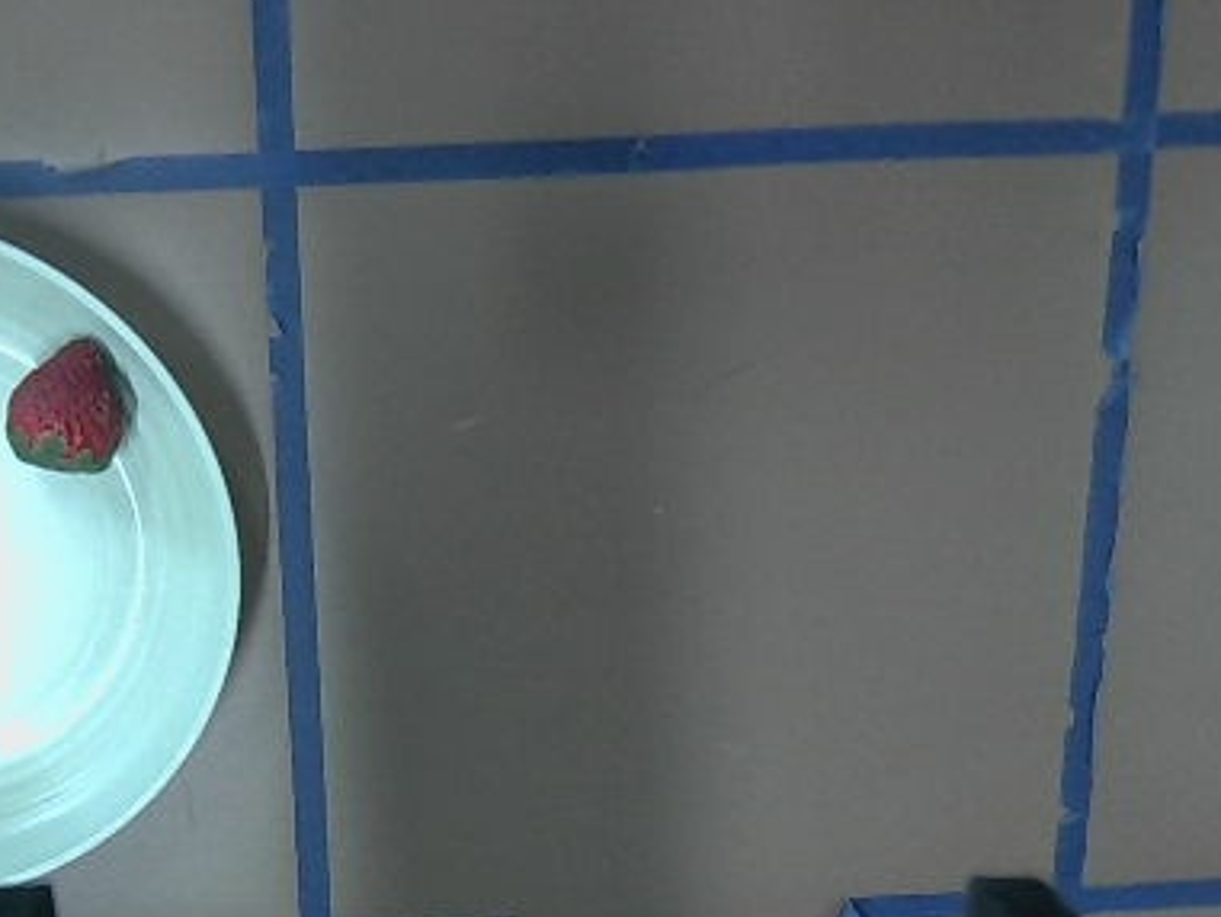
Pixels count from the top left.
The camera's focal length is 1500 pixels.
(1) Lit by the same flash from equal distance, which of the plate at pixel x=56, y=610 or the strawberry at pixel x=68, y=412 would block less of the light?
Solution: the strawberry
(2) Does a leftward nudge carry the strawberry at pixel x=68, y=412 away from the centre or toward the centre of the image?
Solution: away from the centre
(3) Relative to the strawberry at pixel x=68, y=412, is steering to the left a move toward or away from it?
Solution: toward
